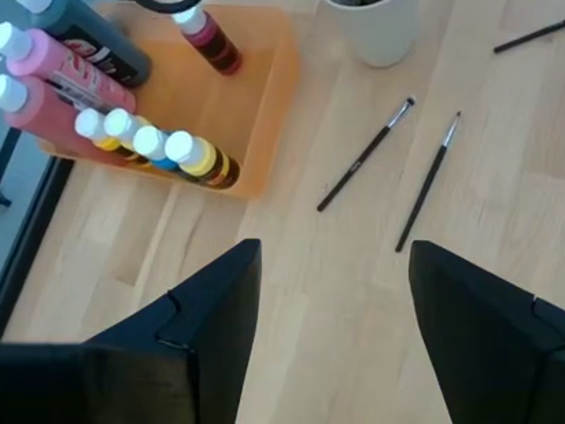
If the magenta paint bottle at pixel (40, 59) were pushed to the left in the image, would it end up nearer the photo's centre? no
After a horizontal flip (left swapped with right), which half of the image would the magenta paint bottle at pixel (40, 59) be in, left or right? right
